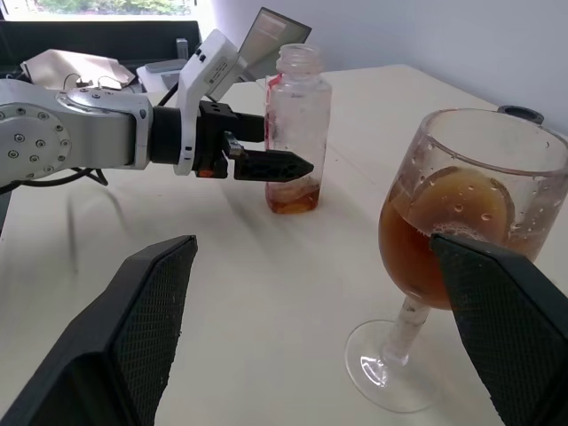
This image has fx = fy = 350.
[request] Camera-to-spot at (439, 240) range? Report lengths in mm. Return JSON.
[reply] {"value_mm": 101}
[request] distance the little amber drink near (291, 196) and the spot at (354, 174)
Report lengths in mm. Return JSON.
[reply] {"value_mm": 117}
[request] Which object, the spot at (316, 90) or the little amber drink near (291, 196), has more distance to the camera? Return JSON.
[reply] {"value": "little amber drink near (291, 196)"}
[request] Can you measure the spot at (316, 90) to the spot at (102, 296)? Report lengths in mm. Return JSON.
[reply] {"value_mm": 271}
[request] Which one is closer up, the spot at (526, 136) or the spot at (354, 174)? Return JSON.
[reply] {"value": "spot at (526, 136)"}
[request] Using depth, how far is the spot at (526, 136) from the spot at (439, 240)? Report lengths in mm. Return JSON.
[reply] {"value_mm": 87}
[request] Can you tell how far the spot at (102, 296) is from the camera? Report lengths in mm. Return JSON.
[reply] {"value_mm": 67}
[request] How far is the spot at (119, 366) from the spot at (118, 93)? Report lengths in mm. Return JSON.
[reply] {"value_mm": 285}
